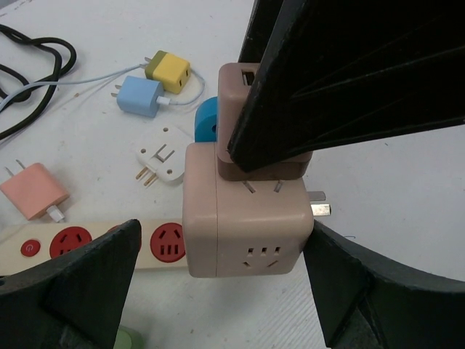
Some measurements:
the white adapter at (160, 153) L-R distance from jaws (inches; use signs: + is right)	-3
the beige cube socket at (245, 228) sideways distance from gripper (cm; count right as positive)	1
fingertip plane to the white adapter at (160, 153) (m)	0.15
